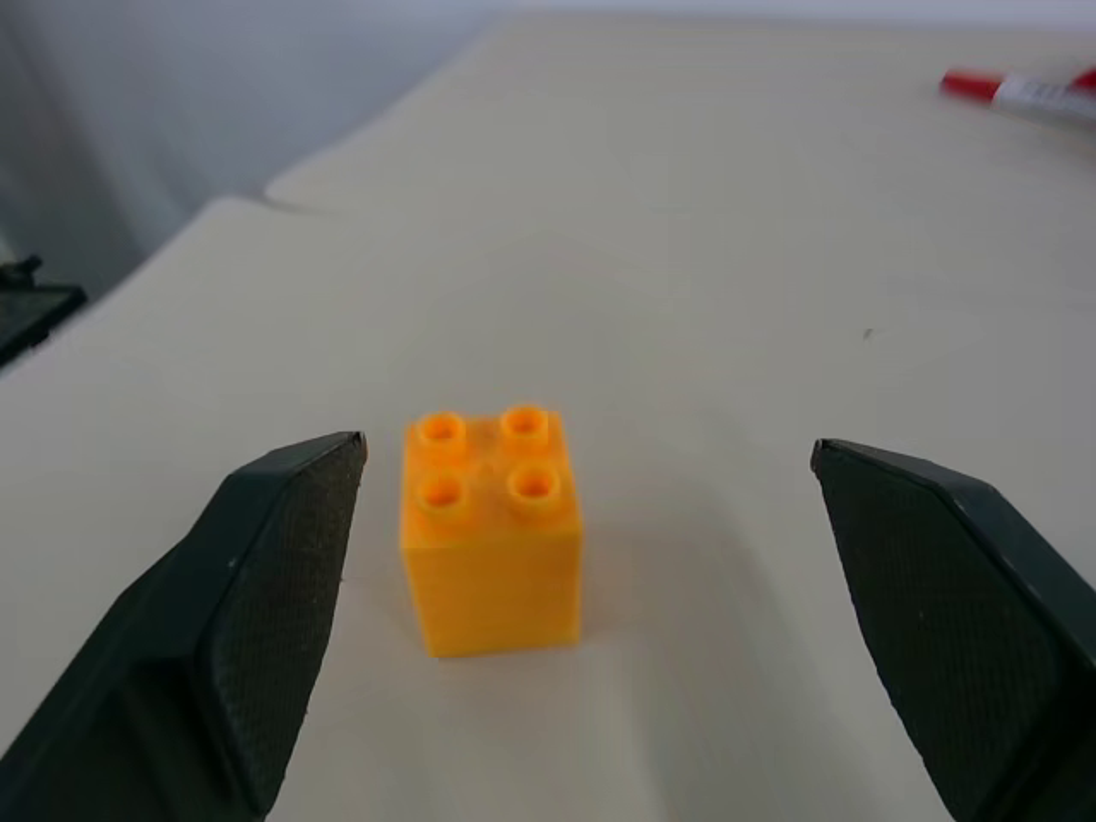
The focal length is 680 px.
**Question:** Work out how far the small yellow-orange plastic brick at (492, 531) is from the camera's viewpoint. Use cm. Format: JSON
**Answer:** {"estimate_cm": 11.2}

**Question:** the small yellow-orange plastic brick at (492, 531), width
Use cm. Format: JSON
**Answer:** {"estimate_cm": 3.0}

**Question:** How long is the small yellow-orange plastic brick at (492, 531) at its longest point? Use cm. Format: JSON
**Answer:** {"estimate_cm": 4.4}

